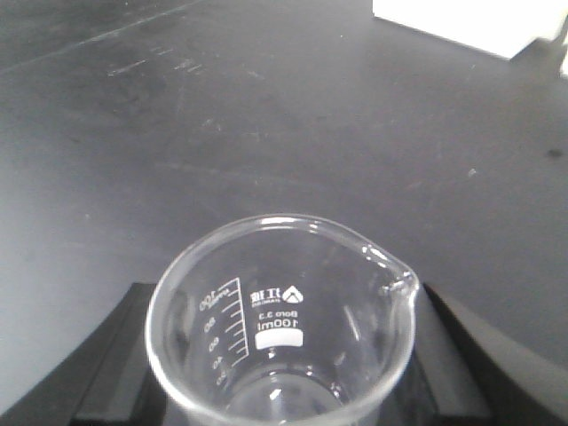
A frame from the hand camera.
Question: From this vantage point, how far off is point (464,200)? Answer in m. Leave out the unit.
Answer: 0.248

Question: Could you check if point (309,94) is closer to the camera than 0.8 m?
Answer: yes

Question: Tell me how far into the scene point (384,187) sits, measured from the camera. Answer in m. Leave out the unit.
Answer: 0.255

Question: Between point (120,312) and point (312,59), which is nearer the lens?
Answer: point (120,312)

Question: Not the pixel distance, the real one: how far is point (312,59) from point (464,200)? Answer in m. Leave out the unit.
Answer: 0.185

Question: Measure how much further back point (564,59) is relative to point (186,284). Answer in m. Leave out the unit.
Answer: 0.240

